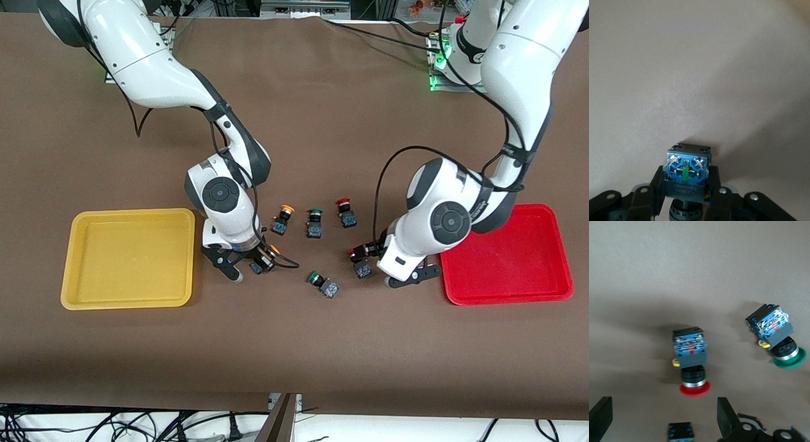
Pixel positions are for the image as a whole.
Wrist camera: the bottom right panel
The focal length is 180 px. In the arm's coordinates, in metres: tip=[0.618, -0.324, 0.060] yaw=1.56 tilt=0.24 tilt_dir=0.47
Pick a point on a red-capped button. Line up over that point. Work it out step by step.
Red-capped button: at (690, 359)
Spot straight below the gripper: (662, 366)
Offset right in the picture: about 0.031 m
Offset up in the picture: about 0.020 m
Picture right, in the arm's axes = (cos(yaw), sin(yaw)) = (cos(1.56), sin(1.56)) = (0.011, 1.000)
Picture up, in the arm's axes = (-sin(yaw), cos(yaw)) = (-1.000, 0.011)
Move = offset right * picture right + offset up * picture up = 0.031 * (0.011, 1.000) + 0.020 * (-1.000, 0.011) = (-0.020, 0.031) m
Goal = tip + move = (0.618, -0.324) + (-0.020, 0.031) = (0.598, -0.293) m
Distance to move = sqrt((-0.020)^2 + 0.031^2) = 0.037 m
Lined up before the move (within 0.02 m)? 0.037 >= 0.02, so no
